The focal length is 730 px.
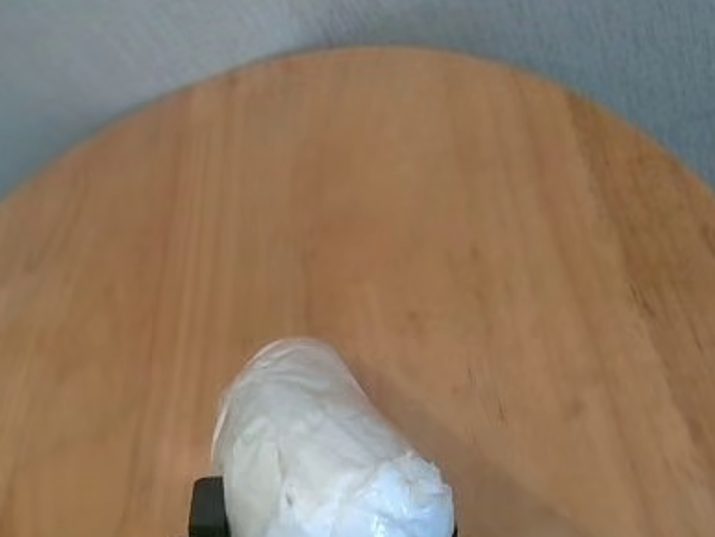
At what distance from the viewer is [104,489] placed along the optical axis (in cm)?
28.4

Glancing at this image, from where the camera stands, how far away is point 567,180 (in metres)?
0.267

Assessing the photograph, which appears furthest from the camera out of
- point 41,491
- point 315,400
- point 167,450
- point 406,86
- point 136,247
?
point 136,247

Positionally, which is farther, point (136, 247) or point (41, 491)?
point (136, 247)

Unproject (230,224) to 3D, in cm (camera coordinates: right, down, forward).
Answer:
(-6.1, -2.1, 34.8)

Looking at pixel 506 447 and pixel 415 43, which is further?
pixel 415 43

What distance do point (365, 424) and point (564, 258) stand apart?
0.120 m

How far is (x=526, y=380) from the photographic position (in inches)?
8.97

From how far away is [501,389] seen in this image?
0.755ft

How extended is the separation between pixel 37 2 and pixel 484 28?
0.255 m

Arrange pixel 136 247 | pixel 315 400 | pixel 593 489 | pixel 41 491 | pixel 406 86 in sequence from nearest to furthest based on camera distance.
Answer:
pixel 315 400 → pixel 593 489 → pixel 41 491 → pixel 406 86 → pixel 136 247

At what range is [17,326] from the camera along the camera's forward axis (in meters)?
0.389

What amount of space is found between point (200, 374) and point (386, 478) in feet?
0.574

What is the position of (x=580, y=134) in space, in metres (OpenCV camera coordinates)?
(0.079, -0.048, 0.277)

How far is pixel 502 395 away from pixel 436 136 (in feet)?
0.419

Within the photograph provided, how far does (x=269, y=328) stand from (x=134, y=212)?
0.486 ft

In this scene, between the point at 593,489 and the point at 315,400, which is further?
the point at 593,489

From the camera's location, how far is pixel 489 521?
0.678 ft

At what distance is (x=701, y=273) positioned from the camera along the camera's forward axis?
22.3 cm

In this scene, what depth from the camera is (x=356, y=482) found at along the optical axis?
136 millimetres

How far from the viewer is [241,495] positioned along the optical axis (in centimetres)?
15.0

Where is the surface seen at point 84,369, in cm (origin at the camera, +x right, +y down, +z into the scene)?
(-13.1, 4.8, 33.7)

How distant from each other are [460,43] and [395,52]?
50 mm
